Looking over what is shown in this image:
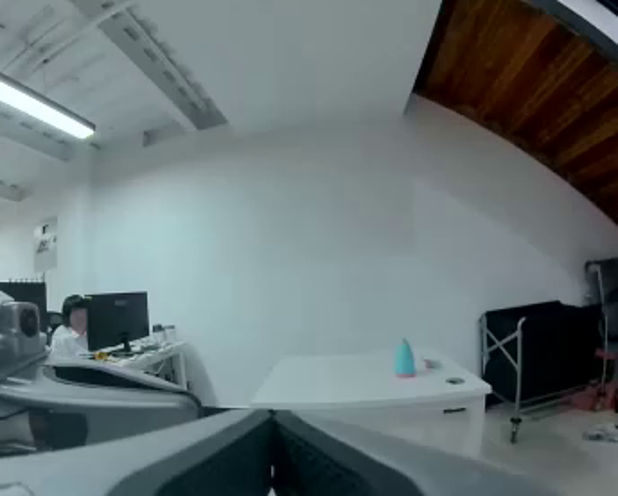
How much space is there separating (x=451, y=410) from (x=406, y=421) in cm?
15.9

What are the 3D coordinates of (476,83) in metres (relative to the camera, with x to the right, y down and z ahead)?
(1.305, -1.272, 1.809)

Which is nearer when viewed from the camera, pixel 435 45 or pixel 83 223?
pixel 435 45

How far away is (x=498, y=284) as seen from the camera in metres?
1.932

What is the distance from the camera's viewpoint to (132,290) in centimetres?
220.3

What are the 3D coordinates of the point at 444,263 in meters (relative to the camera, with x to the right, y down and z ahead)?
(1.036, 0.103, 1.993)

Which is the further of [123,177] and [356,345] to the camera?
[123,177]

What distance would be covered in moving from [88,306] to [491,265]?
2.849 metres

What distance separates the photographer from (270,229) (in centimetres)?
214.2

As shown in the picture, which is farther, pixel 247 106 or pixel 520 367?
pixel 247 106

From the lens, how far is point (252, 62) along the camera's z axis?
1.489 m

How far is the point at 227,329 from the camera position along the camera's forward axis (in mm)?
2081

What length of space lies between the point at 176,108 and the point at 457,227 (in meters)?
2.429

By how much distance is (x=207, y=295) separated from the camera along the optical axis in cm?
213.0

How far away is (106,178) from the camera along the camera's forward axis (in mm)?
2376

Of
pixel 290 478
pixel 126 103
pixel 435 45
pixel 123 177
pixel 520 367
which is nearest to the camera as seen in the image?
pixel 290 478

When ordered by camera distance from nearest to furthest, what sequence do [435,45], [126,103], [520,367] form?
[520,367] → [435,45] → [126,103]

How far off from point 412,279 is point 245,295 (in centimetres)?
130.2

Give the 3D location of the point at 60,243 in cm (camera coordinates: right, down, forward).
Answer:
(-255.9, -10.6, 214.9)

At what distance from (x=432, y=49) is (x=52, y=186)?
3.814 metres

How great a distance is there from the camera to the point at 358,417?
76.7 centimetres

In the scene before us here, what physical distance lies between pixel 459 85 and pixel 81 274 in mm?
3759

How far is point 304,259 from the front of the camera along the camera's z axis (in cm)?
209.1
